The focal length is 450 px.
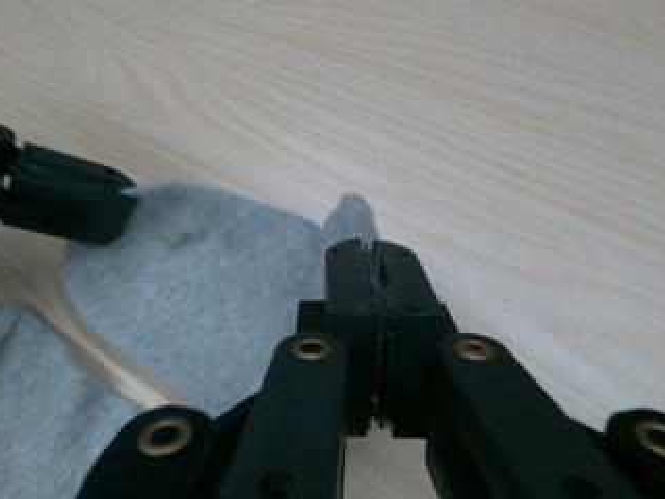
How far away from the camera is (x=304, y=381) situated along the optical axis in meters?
0.061

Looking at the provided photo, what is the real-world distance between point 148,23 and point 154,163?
12.3 cm

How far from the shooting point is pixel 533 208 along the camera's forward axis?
183 mm

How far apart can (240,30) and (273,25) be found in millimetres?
20

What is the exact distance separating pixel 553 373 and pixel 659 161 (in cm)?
10.9

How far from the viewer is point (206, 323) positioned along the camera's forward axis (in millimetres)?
167

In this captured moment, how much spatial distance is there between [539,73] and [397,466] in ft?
0.638

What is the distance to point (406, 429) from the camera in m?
0.077

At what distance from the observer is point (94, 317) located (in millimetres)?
172

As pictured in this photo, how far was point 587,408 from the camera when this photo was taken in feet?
0.468

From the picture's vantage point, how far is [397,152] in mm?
206

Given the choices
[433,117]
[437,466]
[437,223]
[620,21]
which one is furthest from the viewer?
[620,21]

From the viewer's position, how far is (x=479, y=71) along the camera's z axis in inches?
9.01

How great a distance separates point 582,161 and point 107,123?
232mm

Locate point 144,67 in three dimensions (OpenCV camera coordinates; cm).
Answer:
(-10.9, -10.5, 25.9)

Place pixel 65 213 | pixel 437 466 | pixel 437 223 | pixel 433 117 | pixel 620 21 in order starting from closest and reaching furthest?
pixel 437 466, pixel 65 213, pixel 437 223, pixel 433 117, pixel 620 21

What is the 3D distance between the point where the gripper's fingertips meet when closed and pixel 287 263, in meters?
0.065

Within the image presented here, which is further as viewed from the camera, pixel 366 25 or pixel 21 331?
pixel 366 25

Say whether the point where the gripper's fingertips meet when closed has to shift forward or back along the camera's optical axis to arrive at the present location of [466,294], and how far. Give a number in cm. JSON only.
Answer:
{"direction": "forward", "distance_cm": 5.4}

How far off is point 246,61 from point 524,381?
239mm

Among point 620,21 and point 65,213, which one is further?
point 620,21

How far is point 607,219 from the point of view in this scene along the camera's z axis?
177 mm

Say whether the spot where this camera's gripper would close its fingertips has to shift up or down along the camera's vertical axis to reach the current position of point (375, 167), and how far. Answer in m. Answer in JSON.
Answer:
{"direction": "up", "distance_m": 0.043}

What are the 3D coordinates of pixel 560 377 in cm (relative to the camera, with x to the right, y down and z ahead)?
(7.5, 4.2, 14.8)

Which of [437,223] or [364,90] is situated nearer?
[437,223]

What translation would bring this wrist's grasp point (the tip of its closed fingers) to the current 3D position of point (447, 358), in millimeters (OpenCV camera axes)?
(9, 10, -46)

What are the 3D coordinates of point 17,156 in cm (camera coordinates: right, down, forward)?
(-10.9, -3.2, 15.4)
